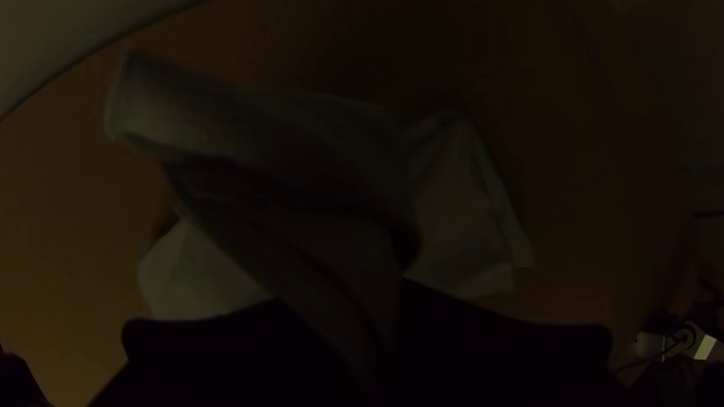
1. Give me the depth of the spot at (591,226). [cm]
35.5
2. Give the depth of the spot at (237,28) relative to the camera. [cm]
29.8
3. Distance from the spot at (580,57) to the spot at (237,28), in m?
0.484
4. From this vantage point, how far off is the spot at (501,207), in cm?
31.6
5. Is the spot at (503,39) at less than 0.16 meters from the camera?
no
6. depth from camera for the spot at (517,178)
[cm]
33.7
